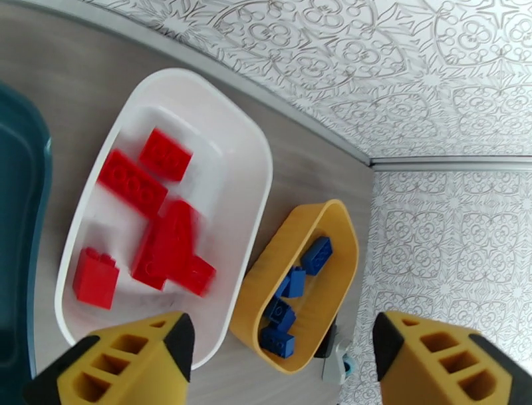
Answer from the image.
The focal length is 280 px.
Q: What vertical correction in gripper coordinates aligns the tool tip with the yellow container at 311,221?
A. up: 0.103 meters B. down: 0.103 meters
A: B.
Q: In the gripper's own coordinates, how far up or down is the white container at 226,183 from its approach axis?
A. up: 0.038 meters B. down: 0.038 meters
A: B.
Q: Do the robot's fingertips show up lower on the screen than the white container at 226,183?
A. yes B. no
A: A.
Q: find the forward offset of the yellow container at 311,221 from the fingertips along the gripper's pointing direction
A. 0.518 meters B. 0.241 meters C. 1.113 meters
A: B.
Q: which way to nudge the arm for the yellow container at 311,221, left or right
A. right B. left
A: A.
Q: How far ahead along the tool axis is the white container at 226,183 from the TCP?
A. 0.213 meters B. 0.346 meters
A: A.
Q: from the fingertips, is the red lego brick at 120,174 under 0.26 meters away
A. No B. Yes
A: B.
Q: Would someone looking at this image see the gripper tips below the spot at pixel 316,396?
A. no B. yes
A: A.
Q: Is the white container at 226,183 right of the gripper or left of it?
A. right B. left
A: B.
